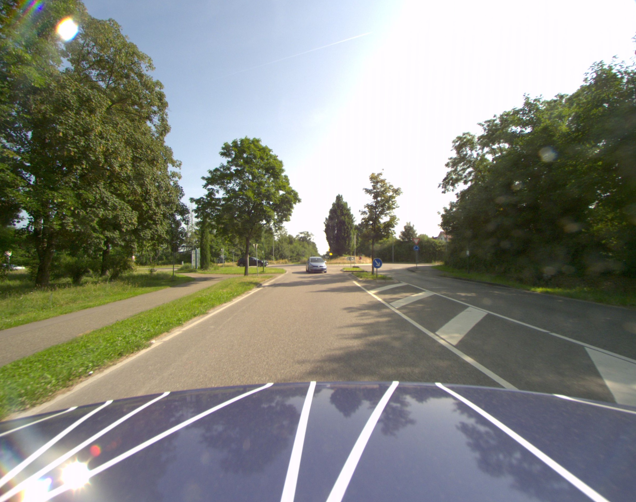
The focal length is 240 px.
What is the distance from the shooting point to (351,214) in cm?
4235

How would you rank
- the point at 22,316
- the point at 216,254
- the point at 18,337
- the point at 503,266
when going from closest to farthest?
1. the point at 18,337
2. the point at 22,316
3. the point at 503,266
4. the point at 216,254

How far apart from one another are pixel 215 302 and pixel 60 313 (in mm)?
4745

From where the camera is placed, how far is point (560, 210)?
12.9 m

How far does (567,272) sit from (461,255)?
10166mm

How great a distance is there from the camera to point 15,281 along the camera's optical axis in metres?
15.2

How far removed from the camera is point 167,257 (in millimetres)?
60961

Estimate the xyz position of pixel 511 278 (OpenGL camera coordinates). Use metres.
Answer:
(11.81, -1.67, -15.05)

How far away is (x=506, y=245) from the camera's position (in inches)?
715

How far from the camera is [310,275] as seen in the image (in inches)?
835

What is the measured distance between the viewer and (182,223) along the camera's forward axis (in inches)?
624

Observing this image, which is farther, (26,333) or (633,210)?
(633,210)

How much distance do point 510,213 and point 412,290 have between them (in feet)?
33.1

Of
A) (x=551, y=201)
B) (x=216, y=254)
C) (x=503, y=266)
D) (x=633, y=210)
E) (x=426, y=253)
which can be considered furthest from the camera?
(x=216, y=254)

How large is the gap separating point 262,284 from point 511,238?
18.2 metres

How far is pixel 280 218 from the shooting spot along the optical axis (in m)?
21.7

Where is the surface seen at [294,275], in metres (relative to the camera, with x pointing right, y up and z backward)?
(-2.15, -2.25, -21.92)

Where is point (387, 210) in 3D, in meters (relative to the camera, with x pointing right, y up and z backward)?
(4.43, 2.59, -15.81)

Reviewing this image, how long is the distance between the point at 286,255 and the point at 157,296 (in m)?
60.6

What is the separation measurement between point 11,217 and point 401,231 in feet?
191

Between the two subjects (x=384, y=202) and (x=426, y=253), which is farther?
(x=426, y=253)

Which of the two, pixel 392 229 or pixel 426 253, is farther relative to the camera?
pixel 426 253

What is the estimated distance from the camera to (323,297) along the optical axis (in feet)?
33.0
